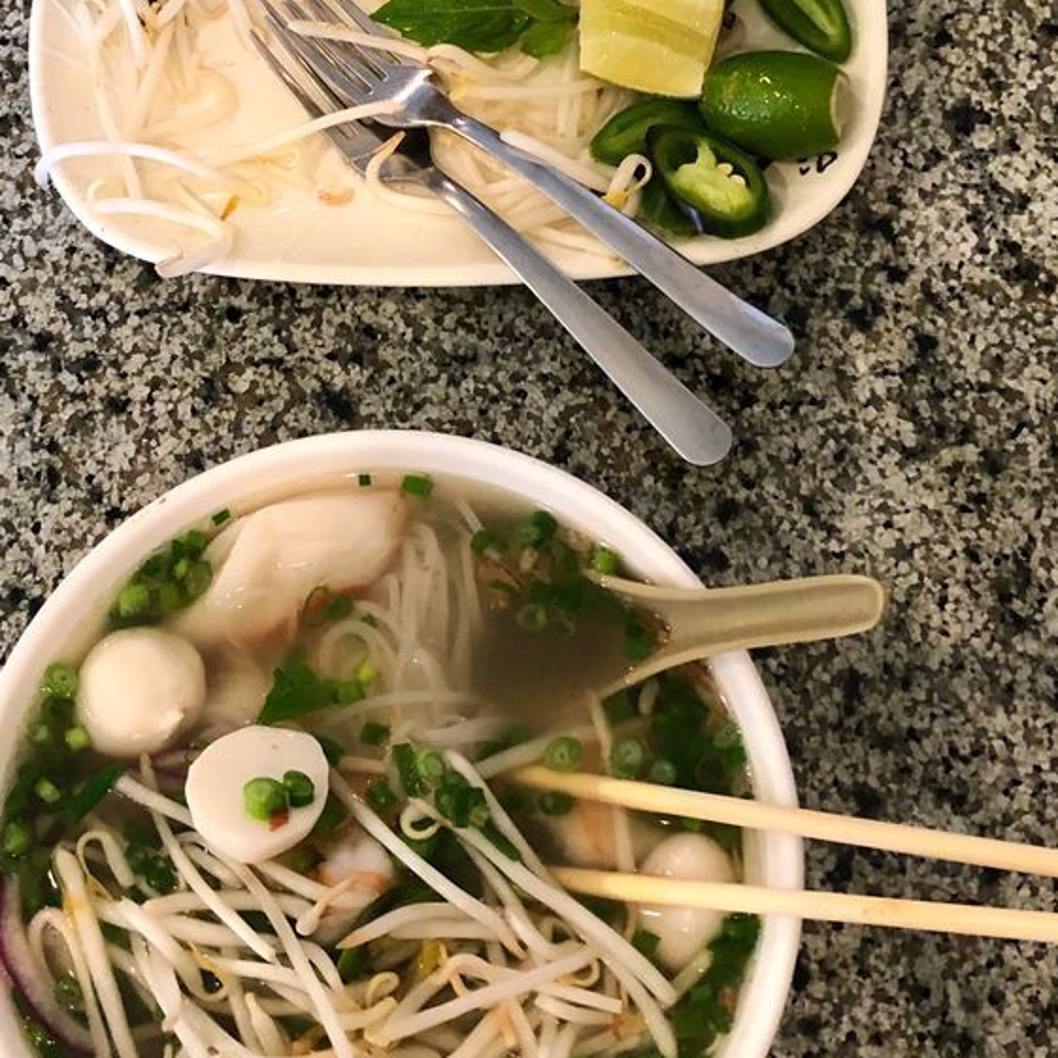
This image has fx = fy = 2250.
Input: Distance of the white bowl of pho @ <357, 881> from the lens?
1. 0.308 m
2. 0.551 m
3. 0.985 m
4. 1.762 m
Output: 2
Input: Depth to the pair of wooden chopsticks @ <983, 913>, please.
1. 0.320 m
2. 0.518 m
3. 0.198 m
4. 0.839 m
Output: 2
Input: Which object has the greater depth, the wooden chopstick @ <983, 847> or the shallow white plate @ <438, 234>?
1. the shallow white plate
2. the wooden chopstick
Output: 1
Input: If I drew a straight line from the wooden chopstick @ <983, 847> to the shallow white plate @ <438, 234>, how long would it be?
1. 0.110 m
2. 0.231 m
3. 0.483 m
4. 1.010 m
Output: 2
